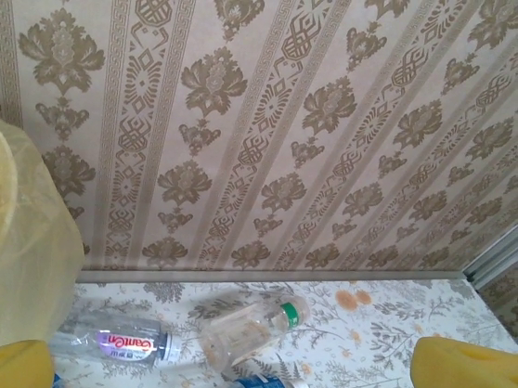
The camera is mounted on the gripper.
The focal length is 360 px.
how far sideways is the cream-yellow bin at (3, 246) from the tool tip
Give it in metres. Around 0.099 m to the left.
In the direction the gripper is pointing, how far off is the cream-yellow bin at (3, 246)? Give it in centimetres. 6.8 cm.
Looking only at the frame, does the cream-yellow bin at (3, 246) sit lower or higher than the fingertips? The cream-yellow bin at (3, 246) is higher in the frame.
